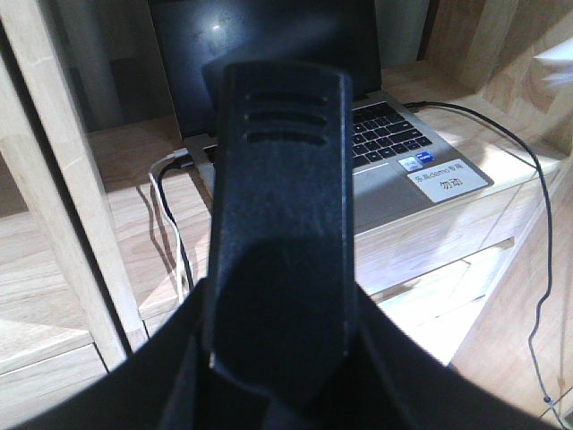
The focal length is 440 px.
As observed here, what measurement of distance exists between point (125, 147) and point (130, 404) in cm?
54.3

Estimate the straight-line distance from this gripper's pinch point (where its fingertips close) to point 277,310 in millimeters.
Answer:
32

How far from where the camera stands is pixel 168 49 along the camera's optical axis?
52.5 cm

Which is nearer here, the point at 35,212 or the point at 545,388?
the point at 35,212

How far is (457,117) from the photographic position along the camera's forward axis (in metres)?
0.632

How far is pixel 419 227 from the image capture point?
516 millimetres

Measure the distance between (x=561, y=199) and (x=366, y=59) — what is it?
0.344m

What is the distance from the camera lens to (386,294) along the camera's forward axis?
0.597 meters

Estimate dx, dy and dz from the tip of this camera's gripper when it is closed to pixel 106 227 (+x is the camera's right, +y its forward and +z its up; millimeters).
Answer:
(-122, 198, 8)

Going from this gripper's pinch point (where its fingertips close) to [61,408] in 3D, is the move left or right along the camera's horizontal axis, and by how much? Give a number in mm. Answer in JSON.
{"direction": "left", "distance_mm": 30}

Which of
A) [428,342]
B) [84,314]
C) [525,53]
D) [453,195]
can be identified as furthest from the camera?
[428,342]

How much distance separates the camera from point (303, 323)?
0.089 meters

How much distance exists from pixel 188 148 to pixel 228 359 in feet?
1.574

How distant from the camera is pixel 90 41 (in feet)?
1.939

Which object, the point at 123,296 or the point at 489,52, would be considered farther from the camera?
the point at 489,52

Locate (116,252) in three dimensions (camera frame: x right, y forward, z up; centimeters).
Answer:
(-12.1, 33.9, -4.2)

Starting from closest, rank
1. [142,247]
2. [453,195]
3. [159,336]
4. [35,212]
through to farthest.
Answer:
[159,336], [35,212], [142,247], [453,195]

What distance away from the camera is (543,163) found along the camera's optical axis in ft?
1.849

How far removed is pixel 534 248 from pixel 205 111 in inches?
22.27

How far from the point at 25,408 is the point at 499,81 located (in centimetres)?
70.4

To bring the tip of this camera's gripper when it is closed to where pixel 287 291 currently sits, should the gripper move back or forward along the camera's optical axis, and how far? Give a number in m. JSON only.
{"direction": "back", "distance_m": 0.030}

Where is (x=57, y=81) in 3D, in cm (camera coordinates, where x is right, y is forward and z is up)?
(-11.9, 24.3, 6.3)

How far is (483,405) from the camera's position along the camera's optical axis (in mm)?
69

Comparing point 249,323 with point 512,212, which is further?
point 512,212

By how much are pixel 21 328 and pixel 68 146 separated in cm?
20.0

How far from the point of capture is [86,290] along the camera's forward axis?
0.343m

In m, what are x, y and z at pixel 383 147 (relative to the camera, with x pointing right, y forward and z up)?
(0.137, 0.558, 0.063)
